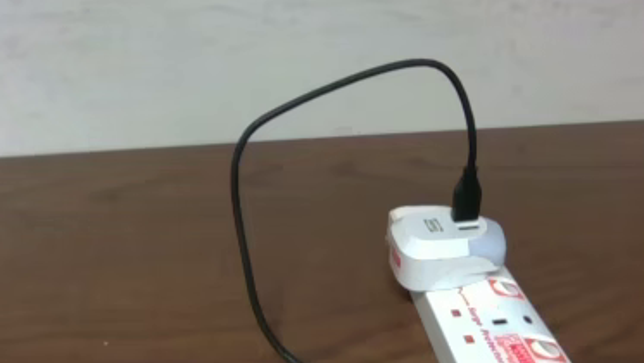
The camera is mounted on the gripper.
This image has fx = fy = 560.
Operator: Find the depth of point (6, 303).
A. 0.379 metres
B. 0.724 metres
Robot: A
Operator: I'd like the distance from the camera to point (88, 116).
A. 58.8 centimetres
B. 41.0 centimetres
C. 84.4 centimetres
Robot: A
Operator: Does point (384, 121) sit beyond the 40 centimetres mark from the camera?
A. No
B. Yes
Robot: B
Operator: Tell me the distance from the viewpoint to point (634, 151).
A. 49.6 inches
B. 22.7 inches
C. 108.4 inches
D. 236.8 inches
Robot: B
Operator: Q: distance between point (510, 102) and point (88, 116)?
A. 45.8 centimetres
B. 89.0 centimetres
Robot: A
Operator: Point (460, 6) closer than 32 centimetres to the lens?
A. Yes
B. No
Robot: B
